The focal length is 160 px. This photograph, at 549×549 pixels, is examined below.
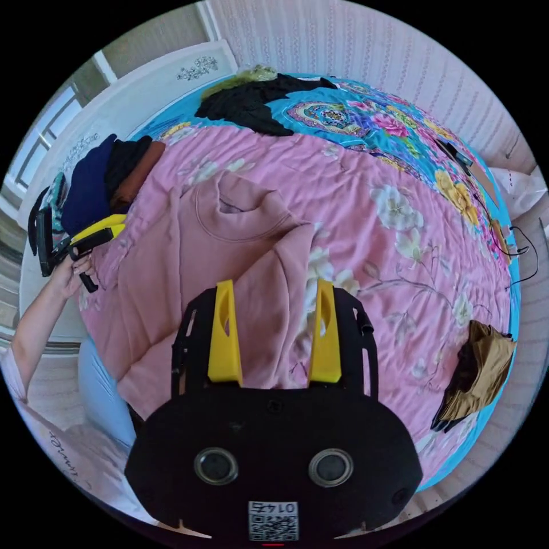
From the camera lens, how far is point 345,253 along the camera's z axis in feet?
0.865

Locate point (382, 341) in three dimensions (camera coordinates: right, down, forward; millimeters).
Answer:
(183, 104, 229)

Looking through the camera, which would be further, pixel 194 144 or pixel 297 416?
pixel 194 144

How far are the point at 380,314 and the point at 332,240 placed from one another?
15.5 centimetres

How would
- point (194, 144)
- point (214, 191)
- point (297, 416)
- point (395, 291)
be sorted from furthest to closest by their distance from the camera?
point (194, 144) → point (214, 191) → point (395, 291) → point (297, 416)

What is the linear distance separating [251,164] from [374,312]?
0.406 m

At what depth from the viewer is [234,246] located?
29.2 centimetres

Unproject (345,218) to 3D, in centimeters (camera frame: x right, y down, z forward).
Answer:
(13.3, -11.6, 27.4)

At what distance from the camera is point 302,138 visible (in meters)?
0.338

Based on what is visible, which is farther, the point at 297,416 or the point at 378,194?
the point at 378,194

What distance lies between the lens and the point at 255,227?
0.281 metres

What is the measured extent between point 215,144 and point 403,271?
590mm

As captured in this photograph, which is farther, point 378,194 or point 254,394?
point 378,194

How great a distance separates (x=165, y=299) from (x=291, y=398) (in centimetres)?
32.9

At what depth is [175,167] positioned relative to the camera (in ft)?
1.176

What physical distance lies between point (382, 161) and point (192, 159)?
0.545 meters

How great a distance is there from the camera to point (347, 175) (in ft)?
0.961

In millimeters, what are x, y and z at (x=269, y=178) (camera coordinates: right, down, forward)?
(-14, -222, 309)

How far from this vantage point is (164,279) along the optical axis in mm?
294

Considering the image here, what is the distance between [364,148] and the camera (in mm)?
328

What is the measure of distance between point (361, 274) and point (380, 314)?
77 mm

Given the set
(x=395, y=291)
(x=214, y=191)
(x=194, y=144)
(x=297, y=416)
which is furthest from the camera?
(x=194, y=144)

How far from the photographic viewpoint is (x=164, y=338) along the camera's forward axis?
25.8 cm
